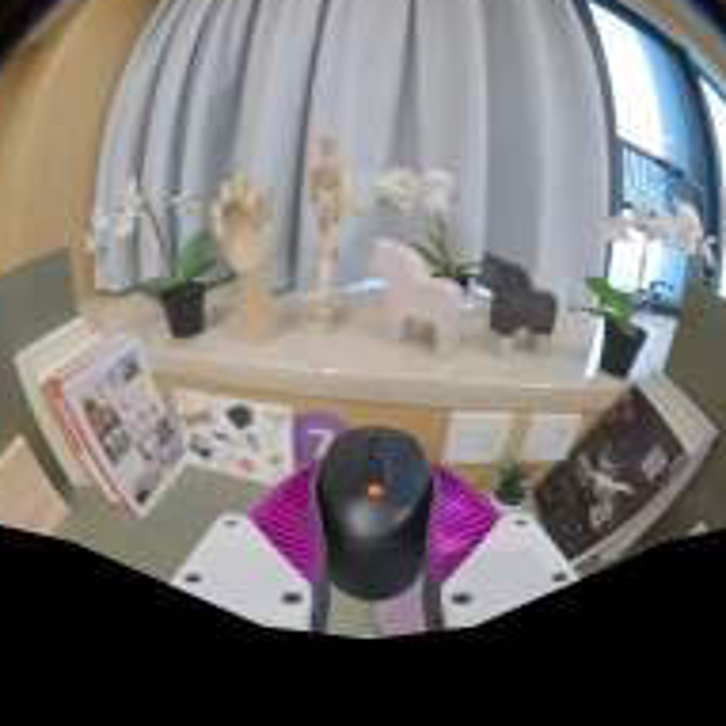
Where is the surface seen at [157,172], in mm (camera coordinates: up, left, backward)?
(434, 490, -571)

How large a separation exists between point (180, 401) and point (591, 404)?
0.645 metres

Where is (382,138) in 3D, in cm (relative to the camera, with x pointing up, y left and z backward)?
(50.5, -4.1, -62.9)

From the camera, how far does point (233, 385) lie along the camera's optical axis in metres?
0.465

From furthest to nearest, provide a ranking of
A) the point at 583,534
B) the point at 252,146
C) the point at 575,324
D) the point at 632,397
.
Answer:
the point at 575,324
the point at 252,146
the point at 632,397
the point at 583,534

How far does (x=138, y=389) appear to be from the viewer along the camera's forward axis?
44.1cm

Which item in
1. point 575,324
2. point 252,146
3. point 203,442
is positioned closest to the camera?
point 203,442

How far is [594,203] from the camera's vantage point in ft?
1.917

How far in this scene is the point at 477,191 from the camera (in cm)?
60.8

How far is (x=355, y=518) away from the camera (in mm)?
116

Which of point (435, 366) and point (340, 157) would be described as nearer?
point (435, 366)

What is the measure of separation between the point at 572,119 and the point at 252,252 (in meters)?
0.802

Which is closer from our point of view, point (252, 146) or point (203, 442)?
point (203, 442)

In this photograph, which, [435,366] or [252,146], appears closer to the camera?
[435,366]

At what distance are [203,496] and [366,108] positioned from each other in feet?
2.797

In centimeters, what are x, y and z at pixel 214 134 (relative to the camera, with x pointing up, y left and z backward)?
(57.5, 38.8, -63.9)

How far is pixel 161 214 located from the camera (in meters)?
0.621

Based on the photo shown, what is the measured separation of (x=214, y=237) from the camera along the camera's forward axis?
69.0 cm

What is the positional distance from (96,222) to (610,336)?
33.49 inches

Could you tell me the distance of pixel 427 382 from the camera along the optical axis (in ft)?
1.379

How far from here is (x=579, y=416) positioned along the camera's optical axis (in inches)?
16.43

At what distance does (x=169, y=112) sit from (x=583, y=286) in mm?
1123

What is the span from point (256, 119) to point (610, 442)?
894 mm
